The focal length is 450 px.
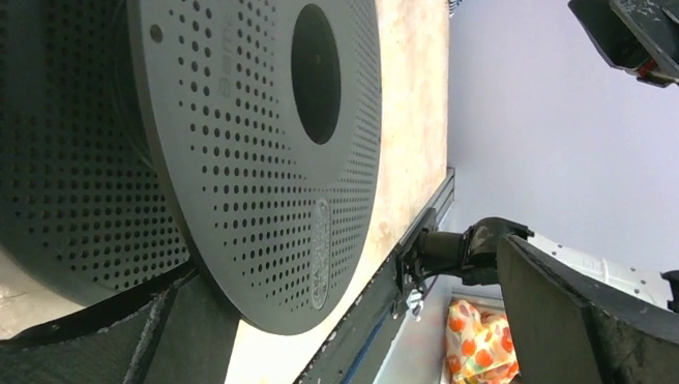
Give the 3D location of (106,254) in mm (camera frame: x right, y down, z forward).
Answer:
(-86, 23, 171)

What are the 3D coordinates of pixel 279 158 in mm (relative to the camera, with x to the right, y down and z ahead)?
(-20, -11, 155)

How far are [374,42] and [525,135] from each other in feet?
2.292

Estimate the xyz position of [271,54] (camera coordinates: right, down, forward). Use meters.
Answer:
(-0.022, -0.045, 0.148)

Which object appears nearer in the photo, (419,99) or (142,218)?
(142,218)

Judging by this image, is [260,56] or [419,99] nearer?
[260,56]

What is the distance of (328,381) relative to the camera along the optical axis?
39.9 centimetres

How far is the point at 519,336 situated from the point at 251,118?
100 mm

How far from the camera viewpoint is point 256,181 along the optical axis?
143mm

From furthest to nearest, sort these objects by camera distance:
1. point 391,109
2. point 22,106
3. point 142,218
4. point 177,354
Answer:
point 391,109 > point 142,218 > point 22,106 > point 177,354

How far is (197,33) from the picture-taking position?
4.49 inches

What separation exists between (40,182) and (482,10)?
0.828m

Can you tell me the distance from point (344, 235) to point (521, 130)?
74.0 centimetres

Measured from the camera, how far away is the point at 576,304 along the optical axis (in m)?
0.086

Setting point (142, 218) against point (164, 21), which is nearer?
point (164, 21)

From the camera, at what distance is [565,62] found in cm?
78.2

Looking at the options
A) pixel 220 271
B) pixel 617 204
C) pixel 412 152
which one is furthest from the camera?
pixel 617 204

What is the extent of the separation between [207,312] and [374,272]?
0.389 metres

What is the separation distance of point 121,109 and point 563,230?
88.9 cm

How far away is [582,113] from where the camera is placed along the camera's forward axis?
2.614 ft

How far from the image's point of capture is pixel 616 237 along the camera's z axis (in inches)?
32.91

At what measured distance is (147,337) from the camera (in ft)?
0.280

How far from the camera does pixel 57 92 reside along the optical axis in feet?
0.498
